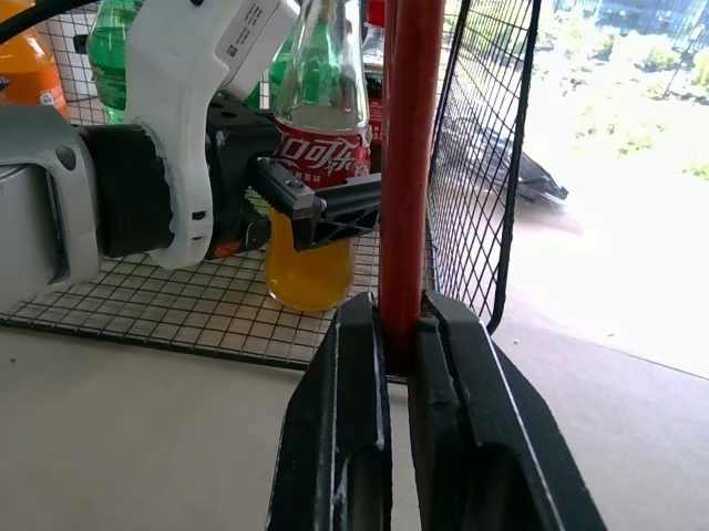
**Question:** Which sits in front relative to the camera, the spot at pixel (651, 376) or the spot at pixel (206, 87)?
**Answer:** The spot at pixel (206, 87).

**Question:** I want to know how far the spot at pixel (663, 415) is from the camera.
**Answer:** ~0.224 meters.

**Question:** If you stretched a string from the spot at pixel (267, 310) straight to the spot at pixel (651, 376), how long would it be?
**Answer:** ~0.223 meters.

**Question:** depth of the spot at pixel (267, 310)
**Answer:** ~0.256 meters.

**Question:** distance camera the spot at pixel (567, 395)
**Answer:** ~0.229 meters.

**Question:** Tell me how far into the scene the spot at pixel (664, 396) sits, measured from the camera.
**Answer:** ~0.234 meters.

